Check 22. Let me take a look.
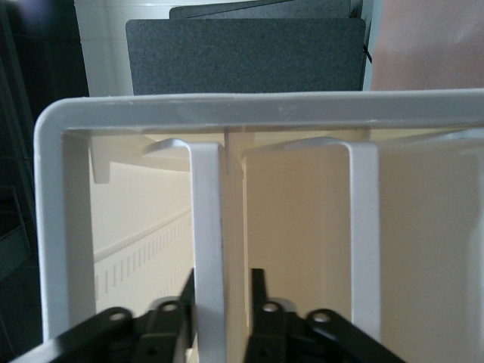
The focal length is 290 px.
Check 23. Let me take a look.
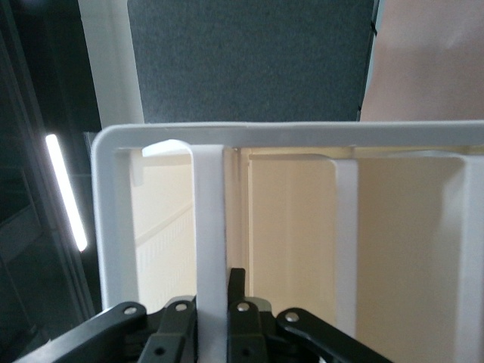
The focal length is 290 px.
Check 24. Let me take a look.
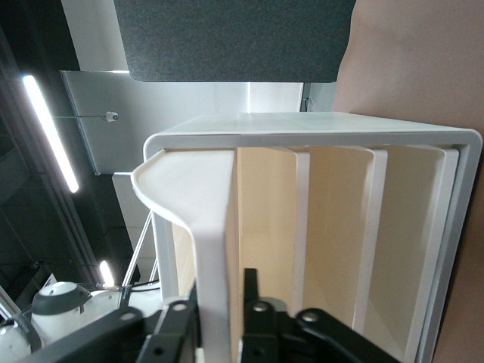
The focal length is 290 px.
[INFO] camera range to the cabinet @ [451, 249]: 0.282m.
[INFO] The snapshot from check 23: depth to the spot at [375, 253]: 0.201m.
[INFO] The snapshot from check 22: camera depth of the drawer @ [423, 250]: 0.171m.
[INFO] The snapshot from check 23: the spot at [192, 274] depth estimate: 0.223m.
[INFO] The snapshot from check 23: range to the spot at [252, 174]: 0.179m.
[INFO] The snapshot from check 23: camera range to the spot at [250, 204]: 0.182m.
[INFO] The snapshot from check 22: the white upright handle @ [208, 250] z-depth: 0.117m.
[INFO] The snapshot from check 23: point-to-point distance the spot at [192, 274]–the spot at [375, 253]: 0.133m.
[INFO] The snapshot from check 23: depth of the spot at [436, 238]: 0.187m.
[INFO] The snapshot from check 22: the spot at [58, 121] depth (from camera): 0.118m.
